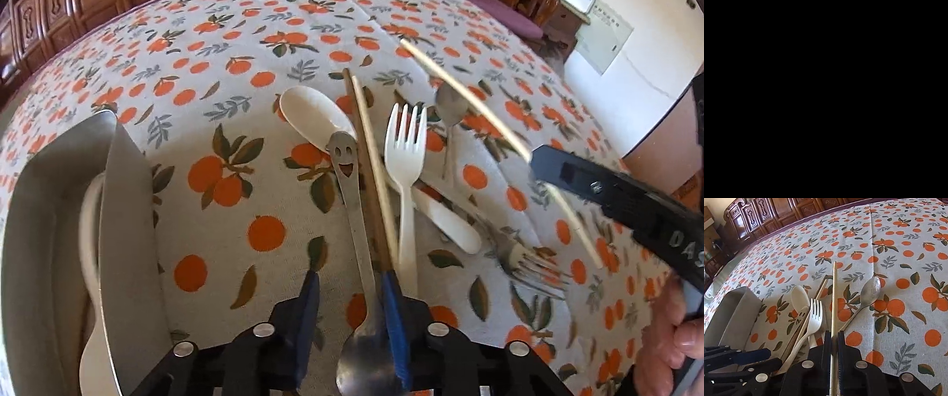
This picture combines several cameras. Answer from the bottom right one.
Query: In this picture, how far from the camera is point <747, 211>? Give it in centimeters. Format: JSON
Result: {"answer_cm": 135.2}
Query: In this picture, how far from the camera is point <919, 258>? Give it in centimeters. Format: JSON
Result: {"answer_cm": 21.2}
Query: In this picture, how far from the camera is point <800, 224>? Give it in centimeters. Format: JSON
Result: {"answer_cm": 64.4}
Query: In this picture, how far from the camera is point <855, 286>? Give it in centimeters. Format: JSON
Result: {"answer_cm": 23.3}
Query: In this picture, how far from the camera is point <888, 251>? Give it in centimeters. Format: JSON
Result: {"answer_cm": 25.9}
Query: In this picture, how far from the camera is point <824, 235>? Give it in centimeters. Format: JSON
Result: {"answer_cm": 42.6}
